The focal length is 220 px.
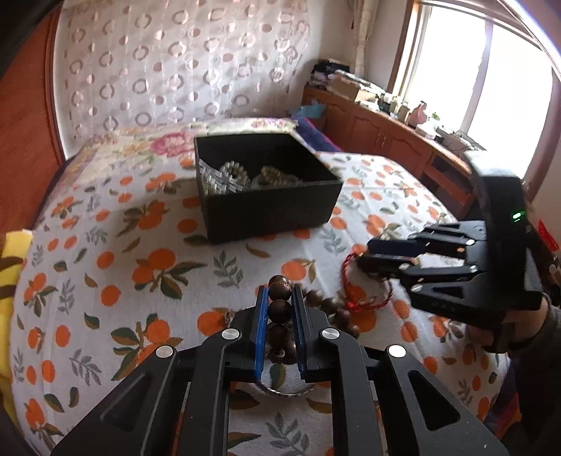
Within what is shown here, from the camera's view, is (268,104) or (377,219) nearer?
(377,219)

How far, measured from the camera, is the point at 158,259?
168mm

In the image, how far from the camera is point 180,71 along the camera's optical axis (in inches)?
50.08

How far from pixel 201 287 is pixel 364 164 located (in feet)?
1.177

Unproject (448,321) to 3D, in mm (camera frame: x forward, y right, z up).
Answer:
(165, 180, -88)

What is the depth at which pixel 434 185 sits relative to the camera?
1085 millimetres

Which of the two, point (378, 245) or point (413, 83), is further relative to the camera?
point (413, 83)

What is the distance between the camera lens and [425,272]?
139 mm

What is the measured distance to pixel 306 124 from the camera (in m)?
1.272

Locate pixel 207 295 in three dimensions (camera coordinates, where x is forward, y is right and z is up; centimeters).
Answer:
(15.6, -5.6, -4.4)

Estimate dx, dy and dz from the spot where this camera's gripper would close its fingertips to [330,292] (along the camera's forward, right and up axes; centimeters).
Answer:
(4.4, 4.3, -1.1)

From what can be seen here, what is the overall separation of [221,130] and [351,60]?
161.0cm

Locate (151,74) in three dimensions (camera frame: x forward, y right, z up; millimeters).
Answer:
(1165, -1072, 1369)

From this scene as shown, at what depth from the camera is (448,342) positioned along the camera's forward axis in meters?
0.148

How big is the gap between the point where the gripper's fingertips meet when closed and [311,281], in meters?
0.056

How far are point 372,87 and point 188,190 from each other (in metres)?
1.830

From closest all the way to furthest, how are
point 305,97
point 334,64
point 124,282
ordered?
point 124,282 < point 334,64 < point 305,97

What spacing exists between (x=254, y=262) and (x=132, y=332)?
0.119 metres

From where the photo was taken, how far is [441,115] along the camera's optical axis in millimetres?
1179

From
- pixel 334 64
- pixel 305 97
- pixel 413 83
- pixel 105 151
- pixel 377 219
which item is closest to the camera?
pixel 377 219

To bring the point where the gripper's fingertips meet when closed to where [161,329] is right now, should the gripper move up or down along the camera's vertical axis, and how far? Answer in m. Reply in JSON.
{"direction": "down", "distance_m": 0.031}

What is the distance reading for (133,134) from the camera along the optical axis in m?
0.921

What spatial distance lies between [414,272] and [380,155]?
4.910 feet

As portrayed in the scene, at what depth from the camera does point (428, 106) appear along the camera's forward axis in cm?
110.5

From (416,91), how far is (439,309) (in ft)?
6.943

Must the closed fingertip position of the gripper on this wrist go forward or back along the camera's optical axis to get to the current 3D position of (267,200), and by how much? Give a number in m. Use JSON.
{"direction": "forward", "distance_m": 0.042}

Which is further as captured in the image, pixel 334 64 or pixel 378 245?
pixel 334 64
